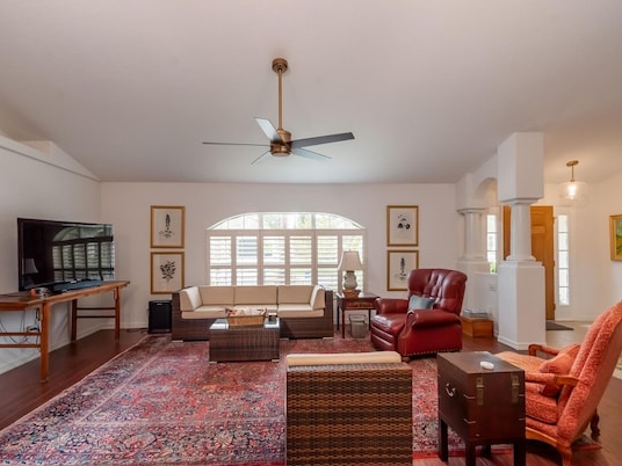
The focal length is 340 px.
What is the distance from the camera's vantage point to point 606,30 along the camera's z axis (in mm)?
3140

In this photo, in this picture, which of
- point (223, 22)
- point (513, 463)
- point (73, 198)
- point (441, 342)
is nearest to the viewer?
point (513, 463)

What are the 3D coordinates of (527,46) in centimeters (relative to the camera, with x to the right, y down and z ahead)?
(198, -170, 327)

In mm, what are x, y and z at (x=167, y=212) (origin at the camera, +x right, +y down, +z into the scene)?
(-2468, -347, 5820)

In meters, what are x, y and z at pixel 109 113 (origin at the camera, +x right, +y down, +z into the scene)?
(-2.36, -1.40, 3.94)

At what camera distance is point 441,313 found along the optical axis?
4122 mm

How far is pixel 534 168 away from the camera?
4576 millimetres

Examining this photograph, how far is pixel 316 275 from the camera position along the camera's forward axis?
6.04 meters

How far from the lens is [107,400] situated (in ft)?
9.68

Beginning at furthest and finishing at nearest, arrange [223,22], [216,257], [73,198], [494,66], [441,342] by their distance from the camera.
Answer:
[216,257] → [73,198] → [441,342] → [494,66] → [223,22]

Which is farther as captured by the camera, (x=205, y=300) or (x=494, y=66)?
(x=205, y=300)

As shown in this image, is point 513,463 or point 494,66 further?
point 494,66

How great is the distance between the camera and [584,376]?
213cm

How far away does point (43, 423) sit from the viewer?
2.55 metres

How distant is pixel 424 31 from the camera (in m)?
3.08

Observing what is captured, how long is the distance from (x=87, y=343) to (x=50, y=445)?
282 centimetres

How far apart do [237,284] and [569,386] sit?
15.4 feet

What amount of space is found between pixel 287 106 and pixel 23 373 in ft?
13.5

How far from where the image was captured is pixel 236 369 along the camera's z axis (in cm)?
374

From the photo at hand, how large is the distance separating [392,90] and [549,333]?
14.8 feet

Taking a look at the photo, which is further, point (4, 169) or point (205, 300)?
point (205, 300)

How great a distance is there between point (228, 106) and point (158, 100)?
761 mm

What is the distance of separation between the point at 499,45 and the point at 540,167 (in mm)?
1996
